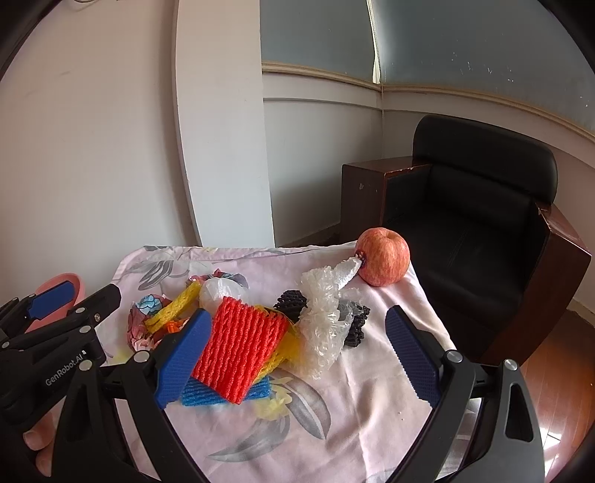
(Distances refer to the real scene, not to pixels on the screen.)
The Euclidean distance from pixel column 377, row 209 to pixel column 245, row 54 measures 677 millimetres.
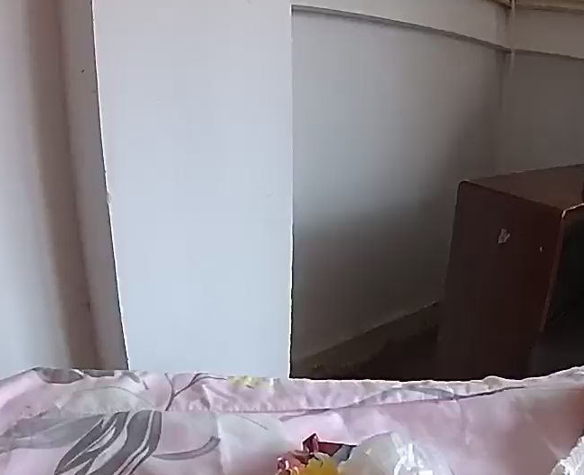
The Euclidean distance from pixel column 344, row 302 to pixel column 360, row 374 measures 176 millimetres.
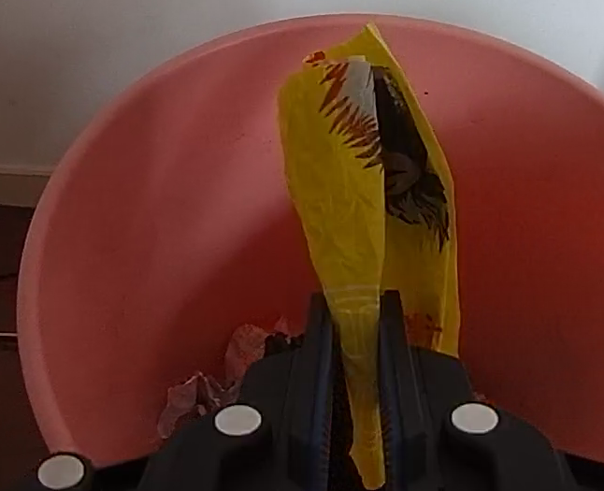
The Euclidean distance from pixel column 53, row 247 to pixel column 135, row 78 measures 527 millimetres.
